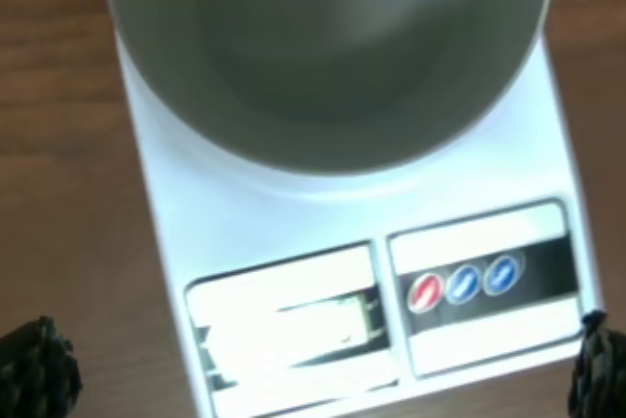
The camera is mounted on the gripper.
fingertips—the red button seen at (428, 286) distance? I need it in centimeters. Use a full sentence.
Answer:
The separation between the fingertips and the red button seen at (428, 286) measures 13.8 cm.
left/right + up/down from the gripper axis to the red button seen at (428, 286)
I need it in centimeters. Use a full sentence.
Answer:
The sideways and vertical offset from the gripper's axis to the red button seen at (428, 286) is 3.7 cm right and 7.4 cm down.
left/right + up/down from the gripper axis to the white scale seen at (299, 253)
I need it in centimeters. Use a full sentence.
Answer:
The in-plane displacement from the gripper axis to the white scale seen at (299, 253) amounts to 0.9 cm left and 6.0 cm down.
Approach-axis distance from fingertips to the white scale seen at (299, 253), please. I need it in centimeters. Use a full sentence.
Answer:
The fingertips would draw level with the white scale seen at (299, 253) after a forward move of 11.2 cm.
